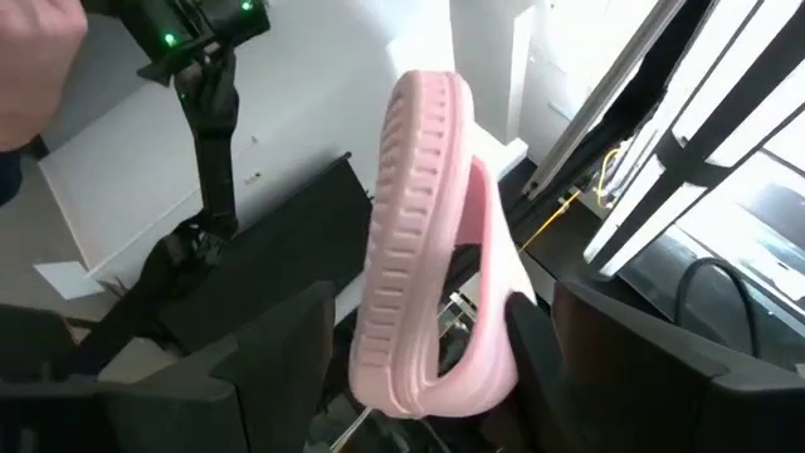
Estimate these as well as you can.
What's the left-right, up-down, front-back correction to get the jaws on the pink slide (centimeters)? Left: 0.4 centimeters, up: 2.2 centimeters and forward: 0.4 centimeters.
